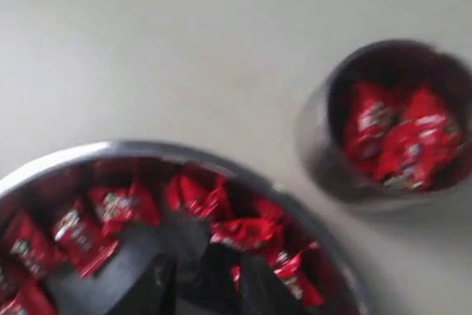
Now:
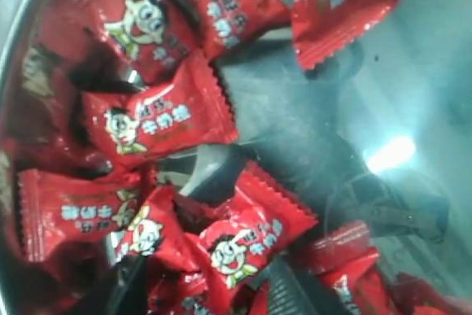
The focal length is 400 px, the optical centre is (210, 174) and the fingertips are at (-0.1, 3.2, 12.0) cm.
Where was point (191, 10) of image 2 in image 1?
[21, 262]
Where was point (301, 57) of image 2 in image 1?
[81, 271]
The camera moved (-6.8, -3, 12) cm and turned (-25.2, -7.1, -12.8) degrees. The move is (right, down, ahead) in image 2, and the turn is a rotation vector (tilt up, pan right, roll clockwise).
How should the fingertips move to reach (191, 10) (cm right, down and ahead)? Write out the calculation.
In image 1: (21, 262)
Lens distortion: small
With the camera's turn undone = (21, 262) rotated by (25.2, 7.1, 12.8) degrees = (81, 46)
Disparity in x = 81 - 191 = -110 px
Pixels from centre = 81 - 210 = -129 px
Depth = (focal length × move right - pixels from centre × move ahead) / disparity = (400 × (-6.8) - (-129) × 12) / (-110) = (-2720 - (-1548)) / (-110) = -1172 / (-110) = 10.7 cm
Right of the camera = (x - centre x) × depth / focal length = (191 - 210) × 10.7 / 400 = -0.5 cm
Down from the camera = (y - centre y) × depth / focal length = (10 - 174) × 10.7 / 400 = -4.4 cm
Offset = (right, down, depth) - fingertips = (-0.5, -4.4, 10.7) - (-0.1, 3.2, 12.0) = (-0.4, -7.6, -1.3) cm
Between the fingers? no
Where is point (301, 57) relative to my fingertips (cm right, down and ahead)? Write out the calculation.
In image 1: (81, 271)
Lens distortion: small
With the camera's turn undone = (81, 271) rotated by (25.2, 7.1, 12.8) degrees = (136, 68)
Disparity in x = 136 - 301 = -165 px
Pixels from centre = 136 - 210 = -74 px
Depth = (focal length × move right - pixels from centre × move ahead) / disparity = (400 × (-6.8) - (-74) × 12) / (-165) = (-2720 - (-888)) / (-165) = -1832 / (-165) = 11.1 cm
Right of the camera = (x - centre x) × depth / focal length = (301 - 210) × 11.1 / 400 = 2.5 cm
Down from the camera = (y - centre y) × depth / focal length = (57 - 174) × 11.1 / 400 = -3.2 cm
Offset = (right, down, depth) - fingertips = (2.5, -3.2, 11.1) - (-0.1, 3.2, 12.0) = (2.6, -6.4, -0.9) cm
Between the fingers? no
